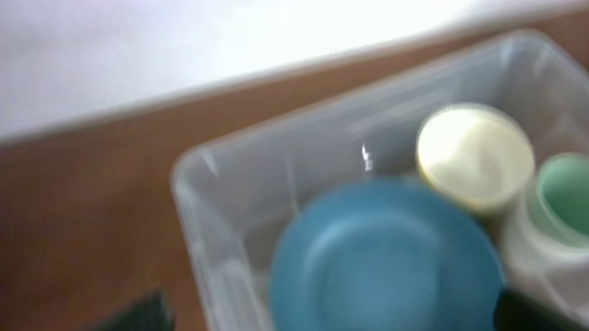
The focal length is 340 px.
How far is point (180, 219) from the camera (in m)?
0.411
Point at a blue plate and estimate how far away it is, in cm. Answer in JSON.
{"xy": [388, 280], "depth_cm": 33.9}
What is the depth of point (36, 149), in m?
0.476
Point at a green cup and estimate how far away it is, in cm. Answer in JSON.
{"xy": [585, 205], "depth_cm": 30.3}
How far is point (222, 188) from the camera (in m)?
0.336
